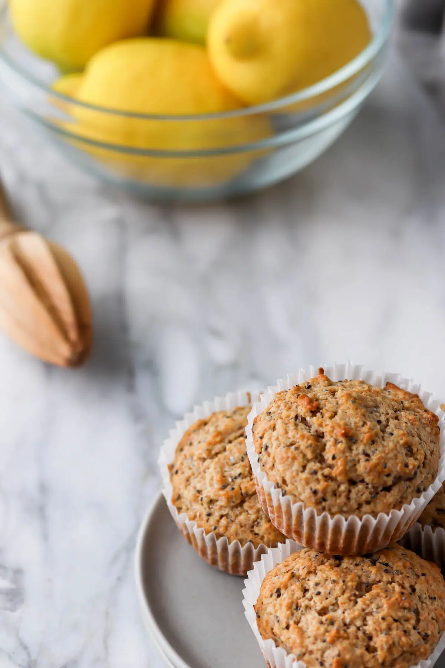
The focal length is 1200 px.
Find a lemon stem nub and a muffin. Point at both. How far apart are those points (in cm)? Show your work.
Lemon stem nub: at (244, 39), depth ≈ 51.0 cm
Muffin: at (221, 483), depth ≈ 42.0 cm
Gap in the image plane ≈ 17.8 cm
Depth gap = 51.0 − 42.0 = 9.0 cm
Straight-line distance = √(gap in the image plane² + depth gap²) = √(17.8² + 9.0²) = 19.9 cm
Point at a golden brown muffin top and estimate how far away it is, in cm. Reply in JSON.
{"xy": [348, 446], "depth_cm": 38.6}
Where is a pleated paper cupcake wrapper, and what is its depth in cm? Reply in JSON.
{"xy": [188, 527], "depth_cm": 42.2}
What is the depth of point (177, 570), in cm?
43.0
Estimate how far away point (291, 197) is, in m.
0.610
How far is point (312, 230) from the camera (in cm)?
59.2
